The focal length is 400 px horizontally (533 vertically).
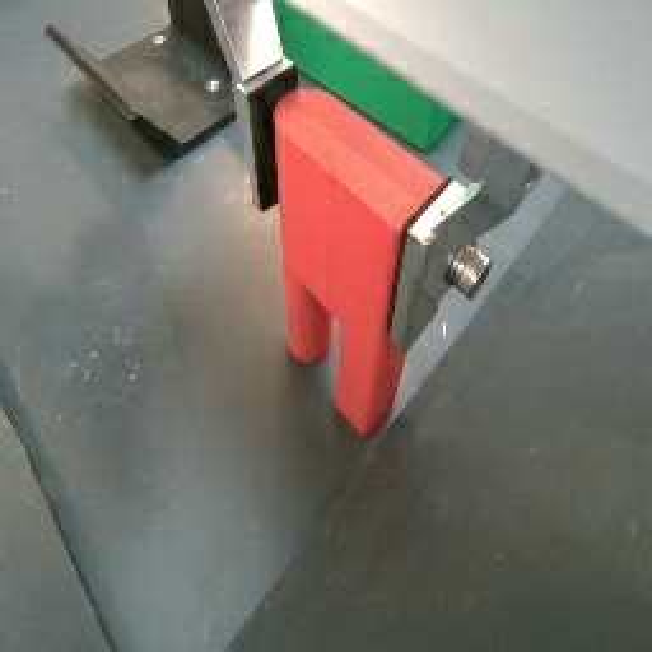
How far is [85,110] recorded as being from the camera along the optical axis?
305 mm

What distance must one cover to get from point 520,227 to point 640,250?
0.09 m

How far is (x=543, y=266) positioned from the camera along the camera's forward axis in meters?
0.20

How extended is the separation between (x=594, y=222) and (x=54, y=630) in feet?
0.90

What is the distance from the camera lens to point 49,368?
20.5 cm

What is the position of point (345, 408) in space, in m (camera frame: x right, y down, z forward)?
(0.013, 0.030, 0.189)

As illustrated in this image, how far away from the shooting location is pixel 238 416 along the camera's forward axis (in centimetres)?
19.5

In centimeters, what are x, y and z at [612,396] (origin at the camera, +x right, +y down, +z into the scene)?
(9.0, 1.6, 12.1)

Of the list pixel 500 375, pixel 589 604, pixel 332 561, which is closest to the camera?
pixel 589 604

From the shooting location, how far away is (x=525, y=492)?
4.52 inches

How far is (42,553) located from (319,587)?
0.11 m

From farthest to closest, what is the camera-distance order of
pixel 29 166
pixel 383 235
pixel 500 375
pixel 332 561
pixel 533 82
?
pixel 29 166 → pixel 500 375 → pixel 332 561 → pixel 383 235 → pixel 533 82

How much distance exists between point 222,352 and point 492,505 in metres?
0.14

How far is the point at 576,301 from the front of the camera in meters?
0.17

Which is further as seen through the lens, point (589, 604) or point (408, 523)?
point (408, 523)

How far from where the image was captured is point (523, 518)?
0.359ft

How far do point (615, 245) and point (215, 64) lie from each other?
0.960ft

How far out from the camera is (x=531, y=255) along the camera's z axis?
22.3cm

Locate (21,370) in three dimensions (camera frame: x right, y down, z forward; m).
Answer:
(-0.154, 0.017, 0.204)

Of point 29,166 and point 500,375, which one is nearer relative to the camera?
point 500,375

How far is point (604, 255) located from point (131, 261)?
24.9 centimetres

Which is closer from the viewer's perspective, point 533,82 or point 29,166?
point 533,82

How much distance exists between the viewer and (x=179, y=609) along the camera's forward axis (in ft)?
0.52
